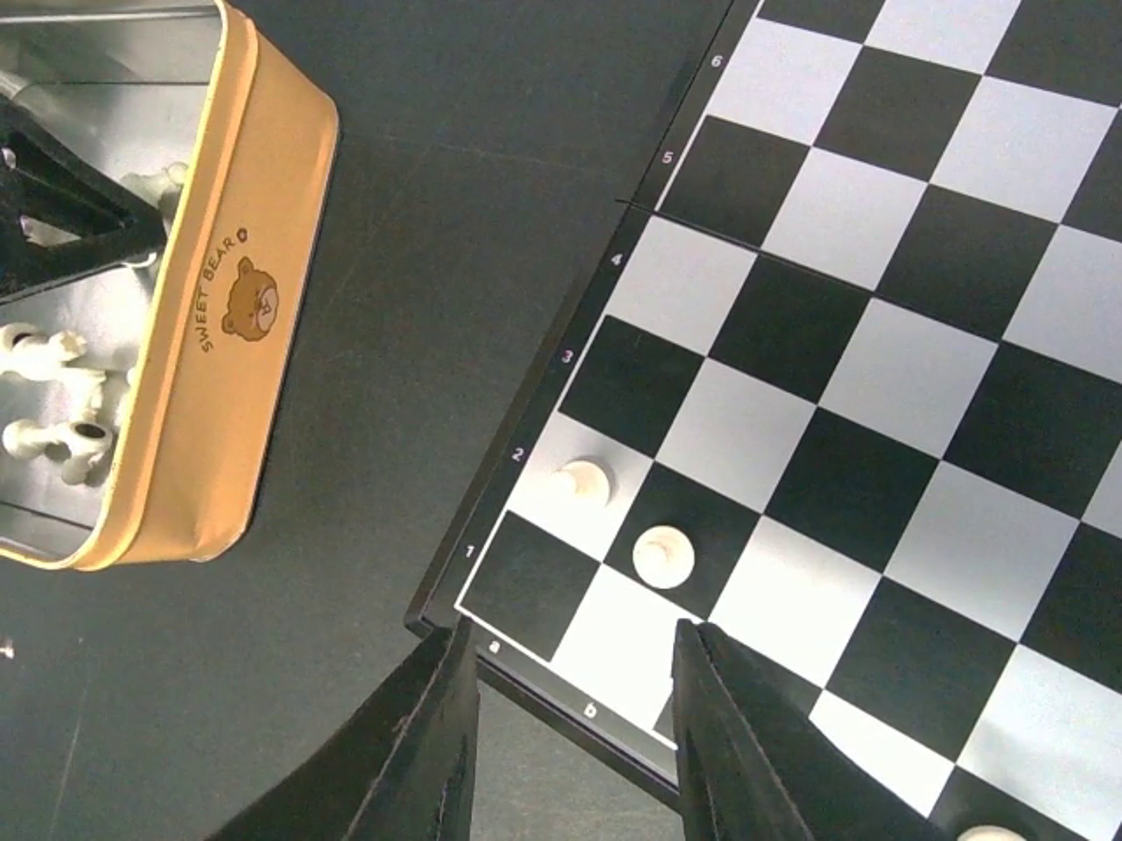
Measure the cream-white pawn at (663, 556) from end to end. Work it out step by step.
Physical size ≈ 1.6 cm
Edges: (663, 526), (663, 587)
Apparent size = 587 − 526 = 61 px
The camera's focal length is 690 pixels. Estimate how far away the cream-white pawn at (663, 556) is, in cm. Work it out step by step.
Distance from the camera = focal length × physical size ÷ apparent size = 690 × 1.6 ÷ 61 = 18.1 cm
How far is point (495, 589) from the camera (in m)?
0.20
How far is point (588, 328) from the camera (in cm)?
19.8
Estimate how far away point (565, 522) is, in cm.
19.2
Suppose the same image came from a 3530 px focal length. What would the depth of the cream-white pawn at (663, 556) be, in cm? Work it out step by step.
Distance from the camera = focal length × physical size ÷ apparent size = 3530 × 1.6 ÷ 61 = 92.6 cm
